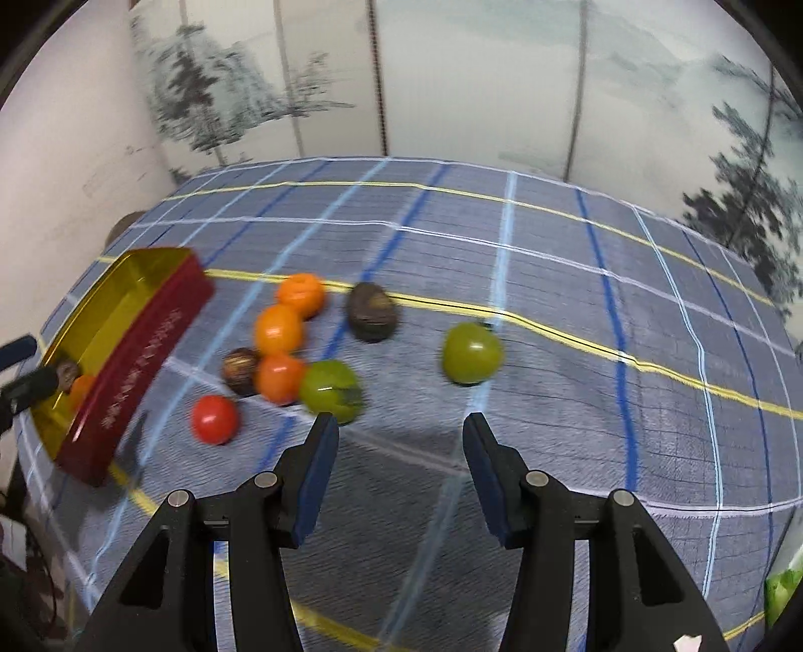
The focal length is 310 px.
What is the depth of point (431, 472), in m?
0.15
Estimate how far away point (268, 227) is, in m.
0.33
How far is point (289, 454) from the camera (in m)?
0.09
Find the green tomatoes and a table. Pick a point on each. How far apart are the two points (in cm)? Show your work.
Green tomatoes: pixel (331, 391), depth ≈ 15.3 cm
Table: pixel (603, 326), depth ≈ 20.4 cm
Difference in the image plane ≈ 19.8 cm
Depth difference = 20.4 − 15.3 = 5.1 cm
Straight-line distance = √(difference in the image plane² + depth difference²) = √(19.8² + 5.1²) = 20.4 cm
